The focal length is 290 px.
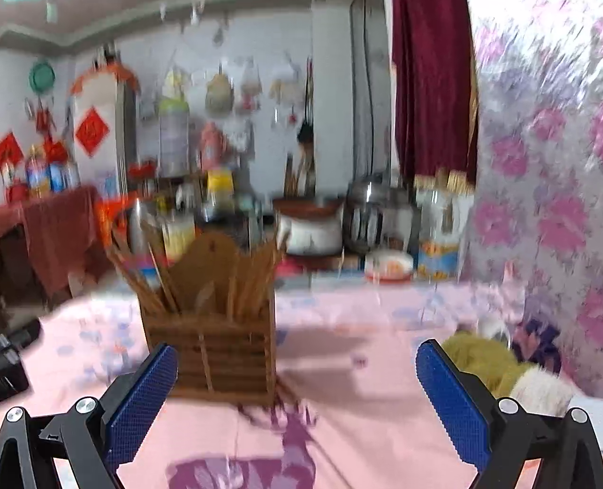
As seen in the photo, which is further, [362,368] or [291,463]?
[362,368]

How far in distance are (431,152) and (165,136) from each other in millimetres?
1869

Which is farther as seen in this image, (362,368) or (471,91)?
(471,91)

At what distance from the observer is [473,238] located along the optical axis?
0.632 meters

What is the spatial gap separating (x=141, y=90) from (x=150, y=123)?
0.355m

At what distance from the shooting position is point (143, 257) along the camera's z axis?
981 mm

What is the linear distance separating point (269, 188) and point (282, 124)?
561mm

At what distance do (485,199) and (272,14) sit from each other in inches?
97.55

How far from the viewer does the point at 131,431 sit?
0.063 m

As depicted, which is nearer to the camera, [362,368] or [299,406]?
[299,406]

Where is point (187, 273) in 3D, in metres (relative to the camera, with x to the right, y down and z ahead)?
(-0.137, 0.033, 0.331)

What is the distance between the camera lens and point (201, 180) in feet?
6.736

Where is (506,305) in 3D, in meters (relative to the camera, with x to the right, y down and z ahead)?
(0.444, 0.124, 0.510)

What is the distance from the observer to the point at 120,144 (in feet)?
6.595

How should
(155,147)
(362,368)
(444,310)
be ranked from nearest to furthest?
(362,368) → (444,310) → (155,147)

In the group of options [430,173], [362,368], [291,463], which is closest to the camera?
[291,463]

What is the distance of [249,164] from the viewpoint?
238.2cm

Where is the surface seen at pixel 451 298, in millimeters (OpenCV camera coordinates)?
(317, 110, 553)

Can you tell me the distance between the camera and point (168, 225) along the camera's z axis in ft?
3.127

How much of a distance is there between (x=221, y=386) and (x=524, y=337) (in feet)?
1.270

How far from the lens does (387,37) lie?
195.0 centimetres

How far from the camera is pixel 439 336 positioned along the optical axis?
1.420ft

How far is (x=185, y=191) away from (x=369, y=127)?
1473mm
